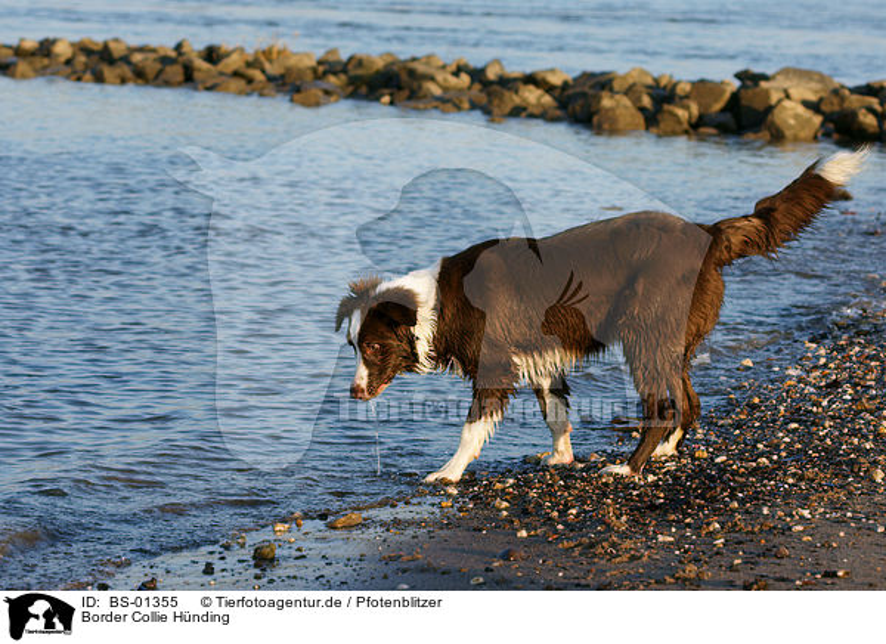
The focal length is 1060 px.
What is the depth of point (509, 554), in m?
5.785
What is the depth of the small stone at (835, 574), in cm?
525.4
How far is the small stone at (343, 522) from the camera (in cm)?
651.6
